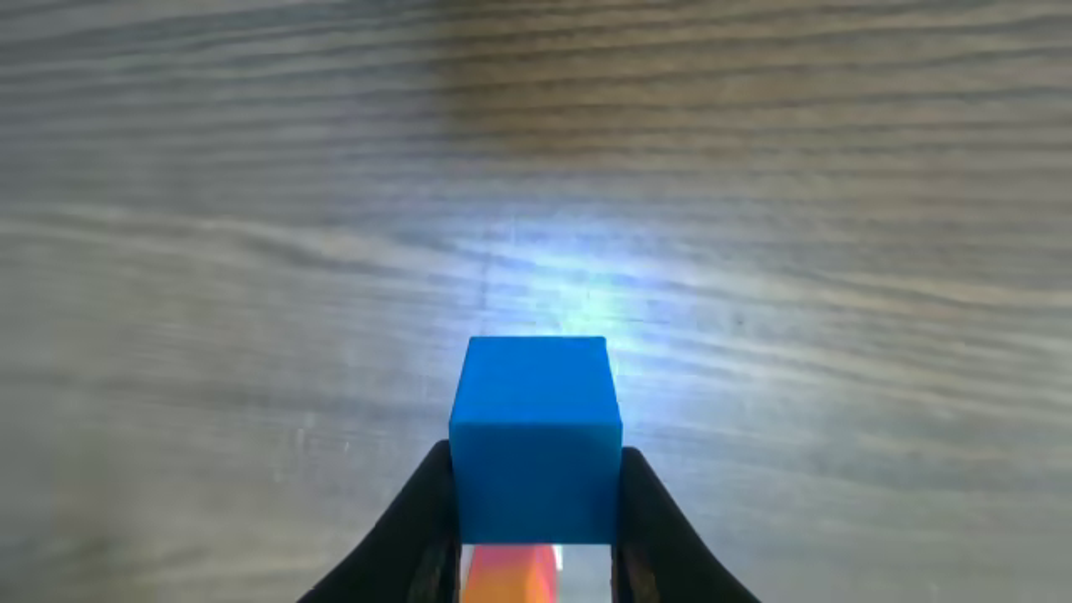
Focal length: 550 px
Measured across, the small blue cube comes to 2.5 centimeters.
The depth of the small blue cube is 8.1 centimeters.
